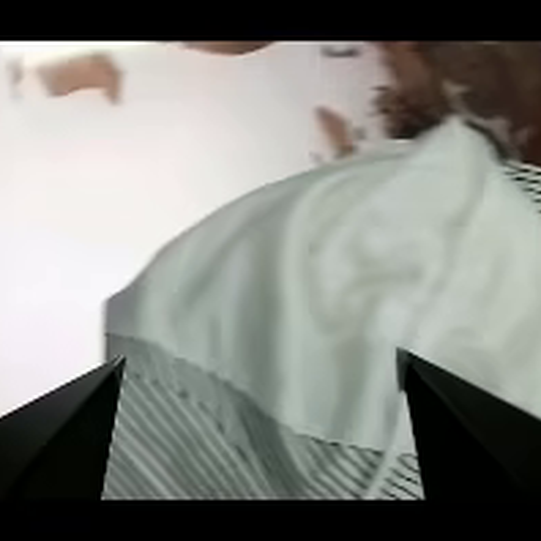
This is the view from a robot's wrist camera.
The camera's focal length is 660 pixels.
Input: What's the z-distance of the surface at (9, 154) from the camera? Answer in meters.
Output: 0.369 m.
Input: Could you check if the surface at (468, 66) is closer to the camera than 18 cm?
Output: Nope.
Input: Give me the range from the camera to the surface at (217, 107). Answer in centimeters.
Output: 40.1 cm.
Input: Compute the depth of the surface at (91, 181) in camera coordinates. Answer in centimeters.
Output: 38.0 cm.
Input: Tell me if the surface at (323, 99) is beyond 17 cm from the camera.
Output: Yep.
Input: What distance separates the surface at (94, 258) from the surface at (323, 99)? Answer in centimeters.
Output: 17.4 cm.
